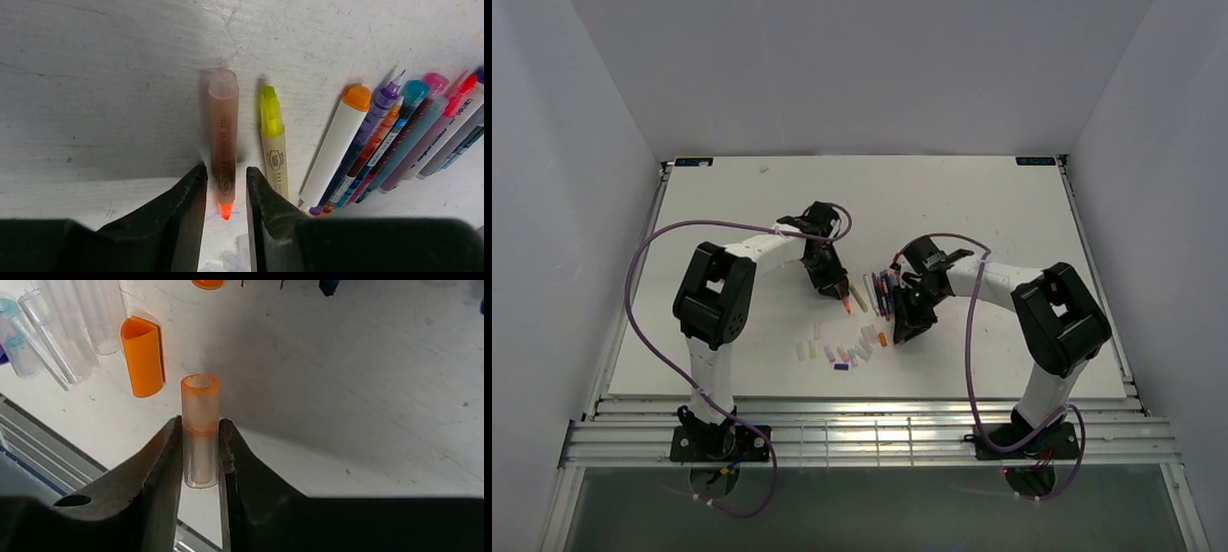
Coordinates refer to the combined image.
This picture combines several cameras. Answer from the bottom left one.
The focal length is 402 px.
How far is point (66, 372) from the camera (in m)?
0.17
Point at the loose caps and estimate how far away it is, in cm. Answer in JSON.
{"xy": [64, 297], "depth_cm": 14.0}
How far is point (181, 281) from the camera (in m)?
0.12
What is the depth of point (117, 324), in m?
0.14
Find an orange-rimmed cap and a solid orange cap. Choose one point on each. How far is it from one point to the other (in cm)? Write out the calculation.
Orange-rimmed cap: at (201, 400), depth ~ 13.0 cm
Solid orange cap: at (142, 356), depth ~ 14.1 cm
Gap in the image plane ~ 2.6 cm
Depth gap = 14.1 - 13.0 = 1.1 cm
Straight-line distance = sqrt(gap in the image plane**2 + depth gap**2) = sqrt(2.6**2 + 1.1**2) = 2.8 cm
